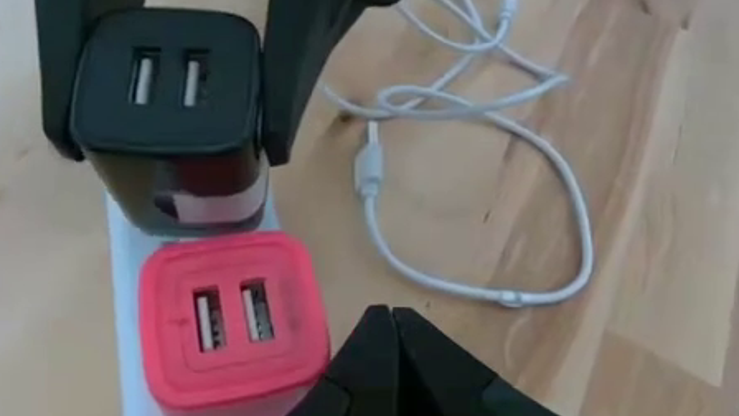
[request] For the log: distance between the point at (574, 349) and the point at (210, 104) in centimeters? No need to be exact.
[reply] 16 centimeters.
[request] camera to the point at (503, 411) distance pls
Use centimeters. No need to be exact.
[reply] 6 centimeters.
[request] Range to the point at (81, 197) in centimeters? No need to be exact.
[reply] 19 centimeters.
[request] Work out how far the point at (18, 370) is from the camera's viewpoint. Use centimeters. No need to be exact.
[reply] 16 centimeters.
